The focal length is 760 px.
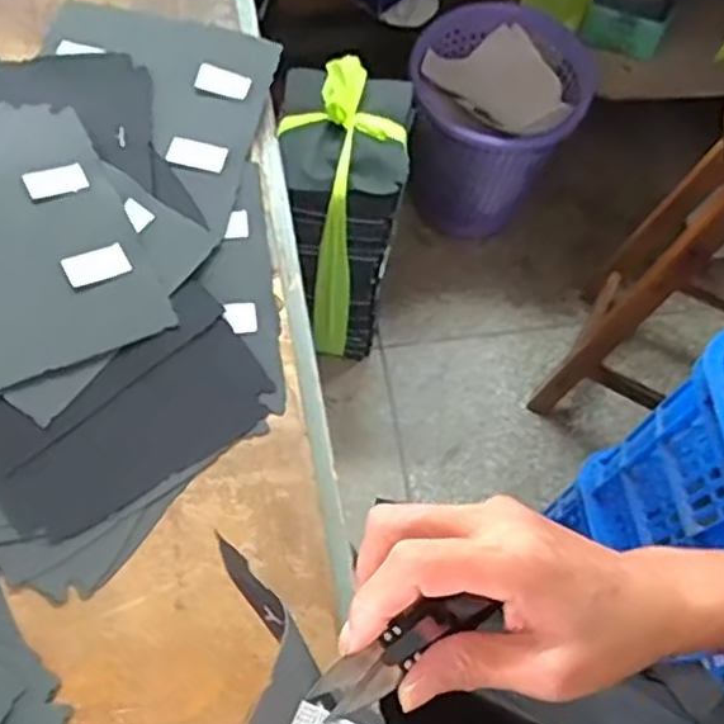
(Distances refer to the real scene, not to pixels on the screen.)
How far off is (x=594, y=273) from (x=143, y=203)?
116.3 cm

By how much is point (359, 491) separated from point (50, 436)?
857mm

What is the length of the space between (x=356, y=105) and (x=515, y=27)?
0.479 metres

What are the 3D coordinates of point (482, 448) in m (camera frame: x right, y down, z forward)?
(0.204, 0.154, 1.326)

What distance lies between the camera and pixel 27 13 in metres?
0.603

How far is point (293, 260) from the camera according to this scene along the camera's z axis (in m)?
0.527

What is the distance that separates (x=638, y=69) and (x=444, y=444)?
788mm

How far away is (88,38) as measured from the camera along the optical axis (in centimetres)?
58.9

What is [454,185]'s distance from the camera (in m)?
1.416

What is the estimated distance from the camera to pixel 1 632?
1.245 feet

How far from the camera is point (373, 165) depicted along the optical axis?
103.1cm

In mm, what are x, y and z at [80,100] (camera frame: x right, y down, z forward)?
(-197, -178, 552)

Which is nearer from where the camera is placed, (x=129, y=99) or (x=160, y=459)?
(x=160, y=459)

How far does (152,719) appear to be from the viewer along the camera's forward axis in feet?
1.214

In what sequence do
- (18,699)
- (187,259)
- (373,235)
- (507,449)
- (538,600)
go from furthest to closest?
(507,449)
(373,235)
(187,259)
(18,699)
(538,600)

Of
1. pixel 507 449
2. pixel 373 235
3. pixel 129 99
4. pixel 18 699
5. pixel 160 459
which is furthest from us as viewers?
pixel 507 449

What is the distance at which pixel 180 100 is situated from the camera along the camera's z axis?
22.24 inches

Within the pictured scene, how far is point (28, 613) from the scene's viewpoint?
1.270 feet

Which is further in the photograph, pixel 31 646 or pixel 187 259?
pixel 187 259

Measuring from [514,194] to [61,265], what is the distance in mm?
1096

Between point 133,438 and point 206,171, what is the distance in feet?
0.638

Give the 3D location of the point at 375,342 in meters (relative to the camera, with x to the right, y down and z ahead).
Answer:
(0.021, -0.027, 1.399)

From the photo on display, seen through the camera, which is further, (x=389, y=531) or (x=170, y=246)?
(x=170, y=246)
